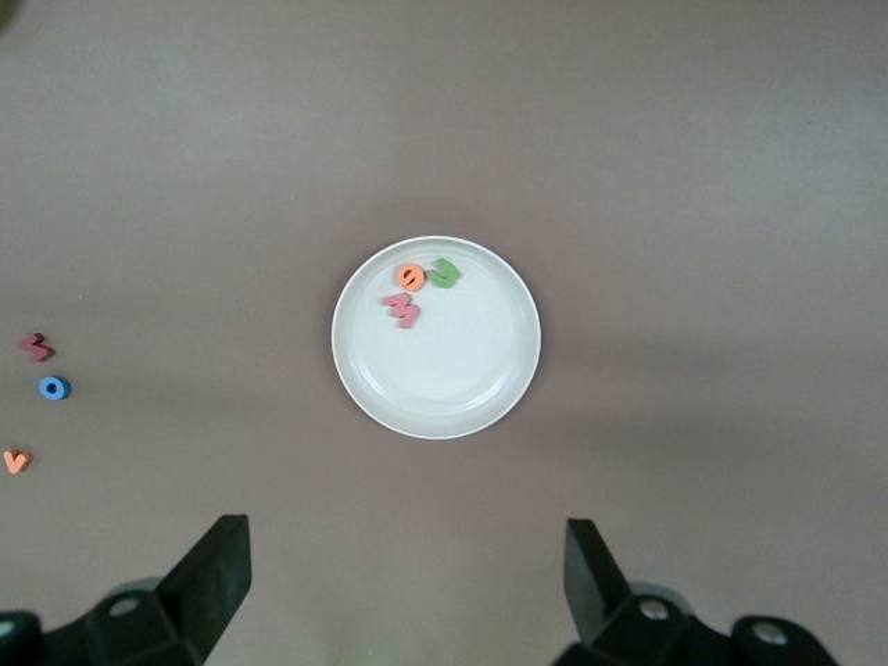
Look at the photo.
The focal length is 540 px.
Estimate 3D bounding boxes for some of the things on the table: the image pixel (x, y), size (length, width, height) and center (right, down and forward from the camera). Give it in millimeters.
1. white plate: [471, 353], [195, 194, 19], [-7, 6, 526] mm

